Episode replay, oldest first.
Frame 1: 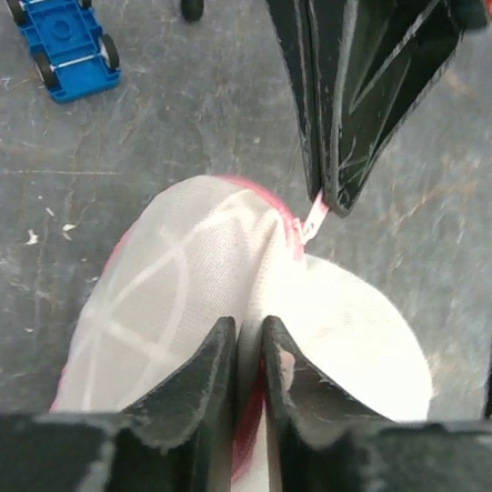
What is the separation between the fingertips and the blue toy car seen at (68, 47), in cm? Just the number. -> 30.3
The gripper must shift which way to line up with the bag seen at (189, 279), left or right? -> left
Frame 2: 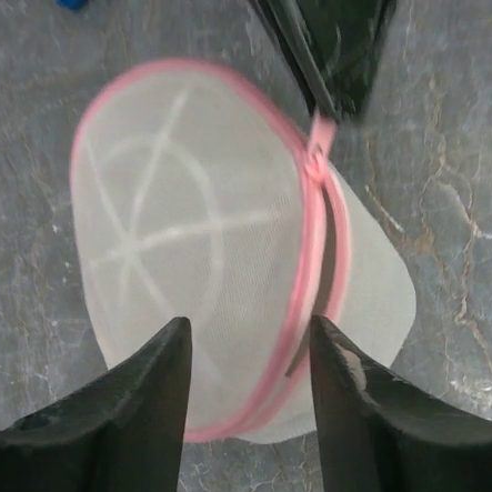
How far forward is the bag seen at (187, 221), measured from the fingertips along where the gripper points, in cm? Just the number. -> 4.7
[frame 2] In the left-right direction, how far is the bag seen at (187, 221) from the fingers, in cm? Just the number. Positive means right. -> -2.3
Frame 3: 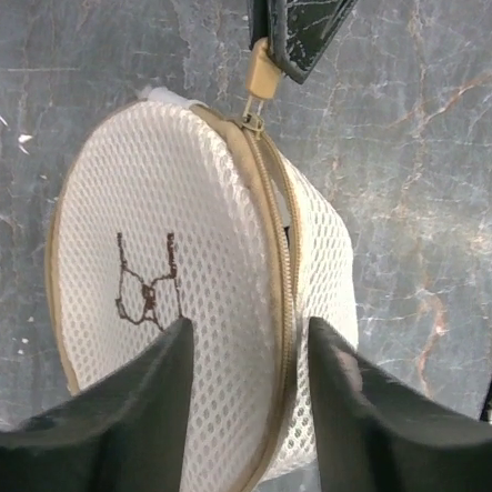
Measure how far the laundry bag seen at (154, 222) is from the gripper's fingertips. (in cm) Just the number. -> 5.3
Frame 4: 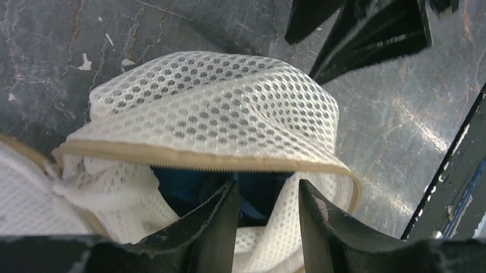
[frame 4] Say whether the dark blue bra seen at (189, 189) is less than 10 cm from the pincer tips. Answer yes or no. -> yes
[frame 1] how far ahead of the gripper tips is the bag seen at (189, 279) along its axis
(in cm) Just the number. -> 2.5
